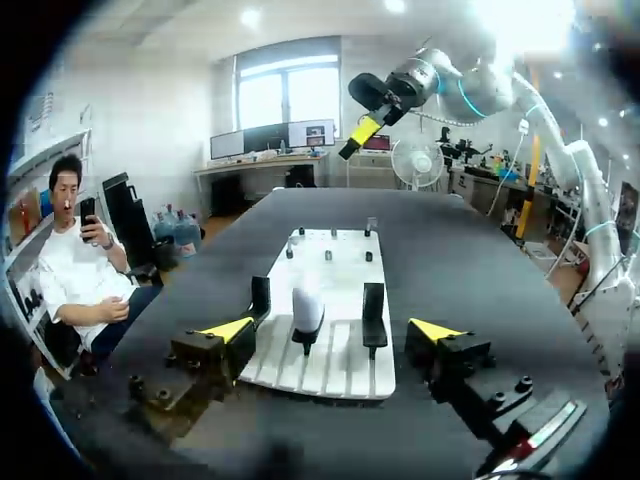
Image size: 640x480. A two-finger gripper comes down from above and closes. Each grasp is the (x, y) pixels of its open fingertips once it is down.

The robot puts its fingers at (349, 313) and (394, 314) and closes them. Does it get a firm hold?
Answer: Yes

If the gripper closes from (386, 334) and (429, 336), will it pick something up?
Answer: No

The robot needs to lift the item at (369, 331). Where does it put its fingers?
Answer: [[350, 326], [393, 326]]

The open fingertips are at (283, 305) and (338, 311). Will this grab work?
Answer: Yes

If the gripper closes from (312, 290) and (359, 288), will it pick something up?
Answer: No

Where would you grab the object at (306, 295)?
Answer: [[282, 316], [331, 322]]

